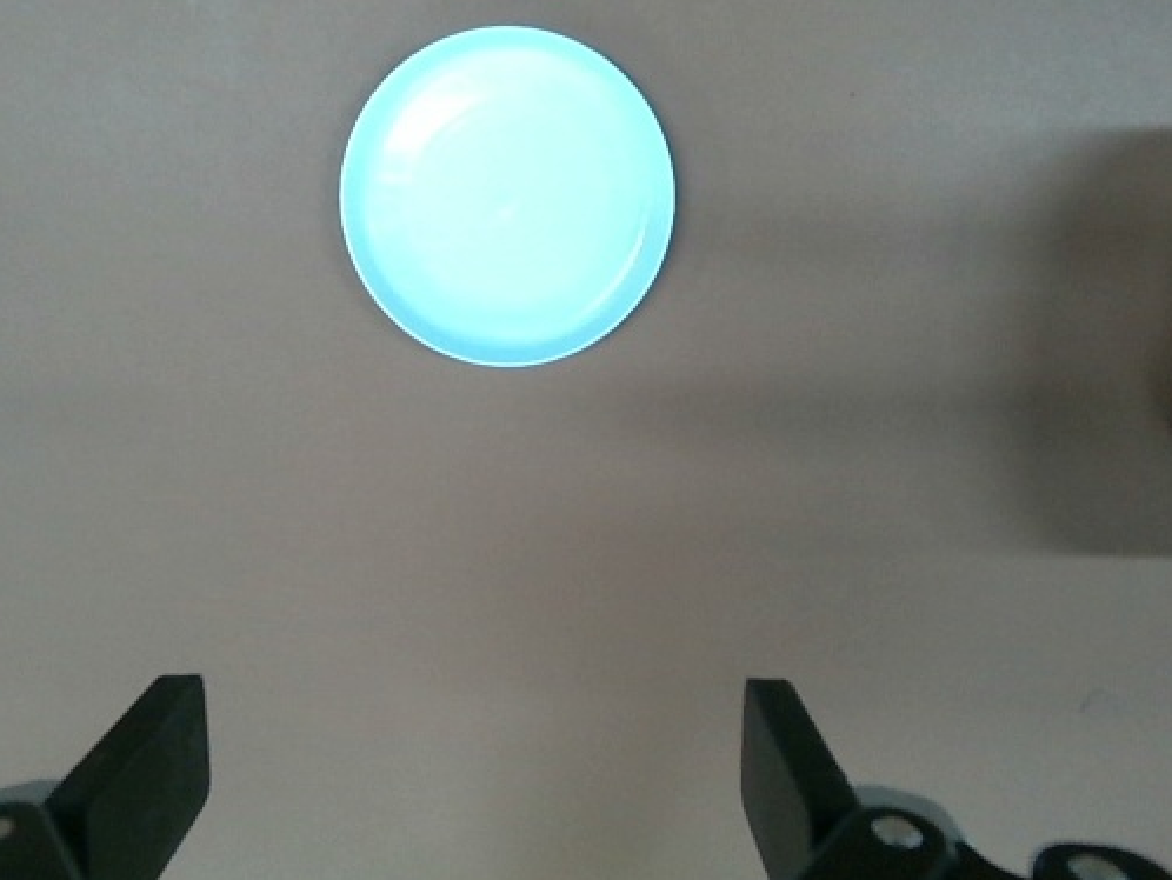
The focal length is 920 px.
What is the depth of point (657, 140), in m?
0.497
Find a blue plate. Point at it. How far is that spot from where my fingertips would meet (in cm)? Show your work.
Where the fingertips would meet: pixel (475, 729), depth: about 16.4 cm
Blue plate: pixel (509, 196), depth: about 51.6 cm
Forward = object depth - fingertip depth = 51.6 - 16.4 = 35.2 cm
Right of the fingertips: about -0.3 cm
Down from the fingertips: about -16.8 cm
Total distance = sqrt(forward^2 + right^2 + down^2) = sqrt(35.2^2 + (-0.3)^2 + (-16.8)^2) = 39.0 cm
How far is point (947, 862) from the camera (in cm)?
9.9
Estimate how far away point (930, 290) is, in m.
0.530
